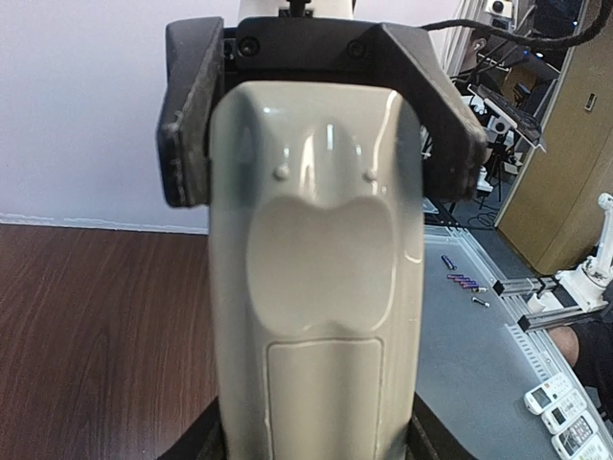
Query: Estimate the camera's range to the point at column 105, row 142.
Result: 51.4 cm
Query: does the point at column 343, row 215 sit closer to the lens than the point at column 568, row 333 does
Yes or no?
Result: yes
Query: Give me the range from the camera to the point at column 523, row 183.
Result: 249.6 cm
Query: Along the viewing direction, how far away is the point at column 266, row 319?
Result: 6.2 cm
